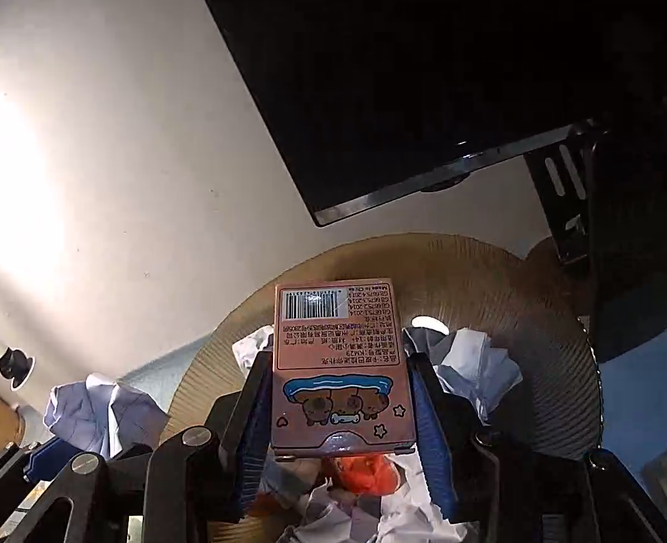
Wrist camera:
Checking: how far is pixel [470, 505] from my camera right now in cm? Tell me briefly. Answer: Relative to the camera, pixel [470, 505] sits at a depth of 6.2 cm.
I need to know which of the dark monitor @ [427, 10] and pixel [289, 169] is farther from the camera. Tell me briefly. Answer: Measured from the camera, the farther of the dark monitor @ [427, 10] and pixel [289, 169] is pixel [289, 169].
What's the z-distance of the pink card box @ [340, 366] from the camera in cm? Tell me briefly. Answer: In this image, the depth of the pink card box @ [340, 366] is roughly 11.0 cm.
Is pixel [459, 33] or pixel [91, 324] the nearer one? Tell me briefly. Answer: Pixel [459, 33] and pixel [91, 324] differ in depth, and the closer of them is pixel [459, 33].
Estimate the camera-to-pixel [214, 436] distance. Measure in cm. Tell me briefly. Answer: Pixel [214, 436] is at a depth of 7.9 cm.
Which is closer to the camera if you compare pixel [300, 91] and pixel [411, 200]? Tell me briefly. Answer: In the depth comparison of pixel [300, 91] and pixel [411, 200], the closer one is pixel [300, 91].
